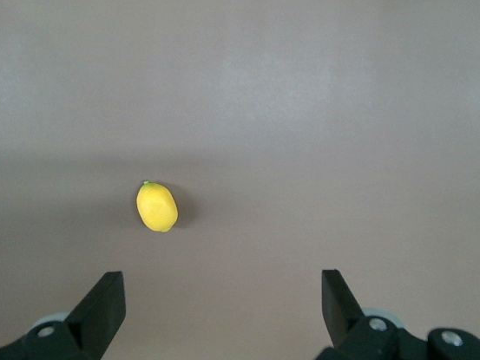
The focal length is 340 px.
Q: how far are the fingertips from the lemon, in millimetres? Leave out the unit.
Answer:
409
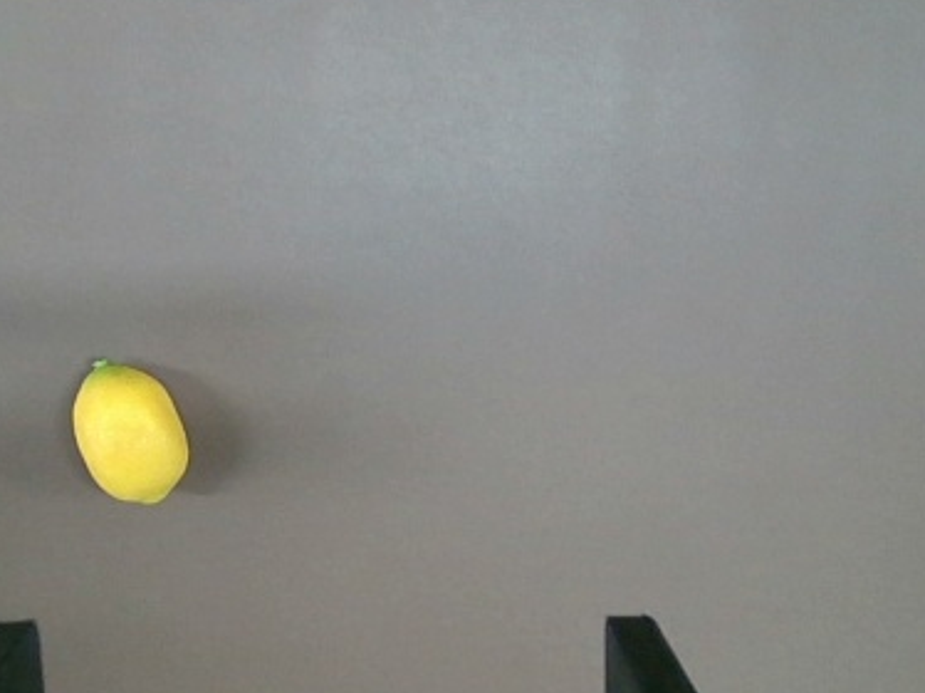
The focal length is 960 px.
Q: how far are the fingertips from the lemon, in millimetres? Leave out the unit.
Answer:
416
